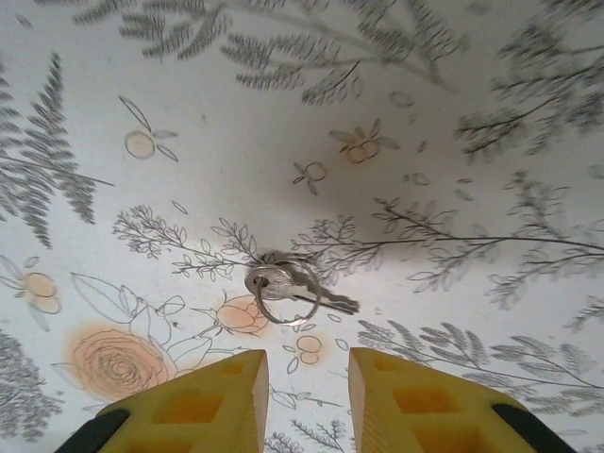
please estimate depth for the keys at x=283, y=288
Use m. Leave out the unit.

0.125

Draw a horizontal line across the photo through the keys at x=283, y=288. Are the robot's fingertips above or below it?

below

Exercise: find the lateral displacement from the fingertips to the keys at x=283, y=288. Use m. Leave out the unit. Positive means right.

-0.008

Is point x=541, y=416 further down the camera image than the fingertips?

yes

